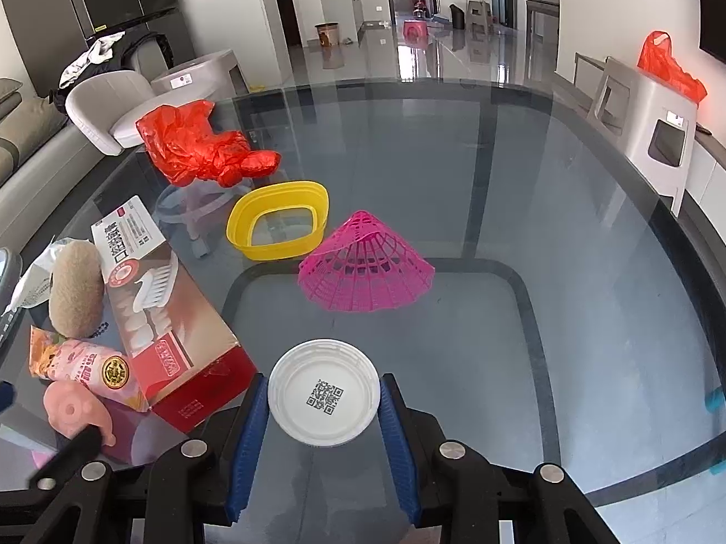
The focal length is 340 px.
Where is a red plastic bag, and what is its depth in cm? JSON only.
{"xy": [183, 148], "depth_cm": 27.1}
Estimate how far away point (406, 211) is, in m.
0.246
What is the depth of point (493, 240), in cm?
21.3
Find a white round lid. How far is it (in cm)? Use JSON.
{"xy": [324, 390], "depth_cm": 12.5}
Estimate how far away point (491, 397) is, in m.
0.150
